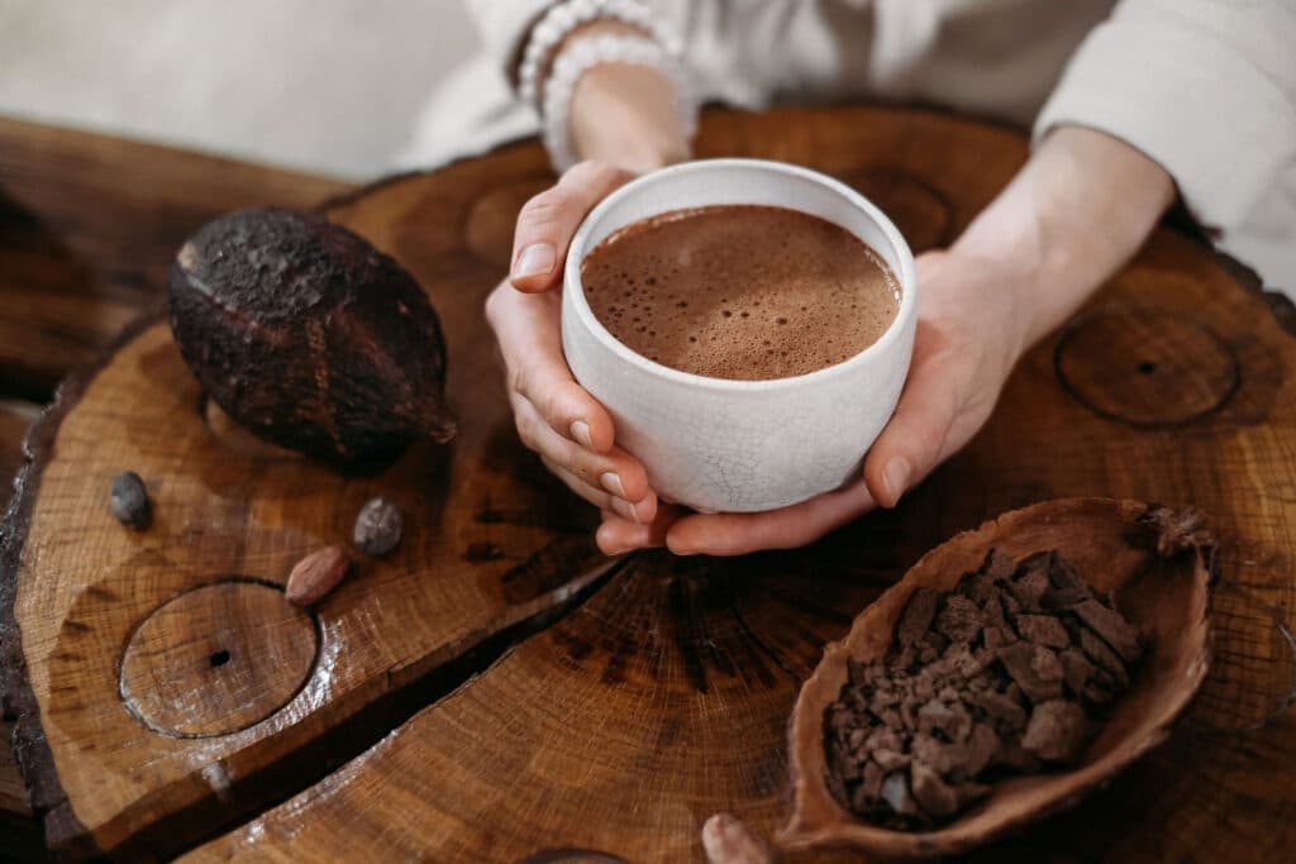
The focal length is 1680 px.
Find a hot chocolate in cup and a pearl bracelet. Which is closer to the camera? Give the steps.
Hot chocolate in cup: pixel (742, 414), depth ≈ 46.1 cm
Pearl bracelet: pixel (587, 61), depth ≈ 66.7 cm
Compare the depths: 46.1 < 66.7
Closer: hot chocolate in cup
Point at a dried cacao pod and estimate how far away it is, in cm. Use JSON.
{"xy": [310, 337], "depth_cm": 53.1}
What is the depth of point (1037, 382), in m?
0.579
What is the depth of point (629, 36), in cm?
67.9
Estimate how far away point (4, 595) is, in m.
0.521
